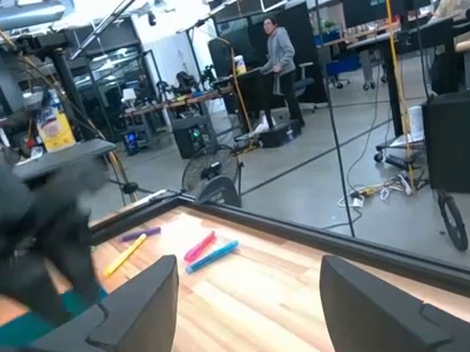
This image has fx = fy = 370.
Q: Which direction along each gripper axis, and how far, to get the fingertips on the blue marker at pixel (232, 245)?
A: 0.012 metres right, 0.190 metres down, 0.401 metres forward
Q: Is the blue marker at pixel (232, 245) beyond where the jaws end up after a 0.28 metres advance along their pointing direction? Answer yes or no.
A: Yes
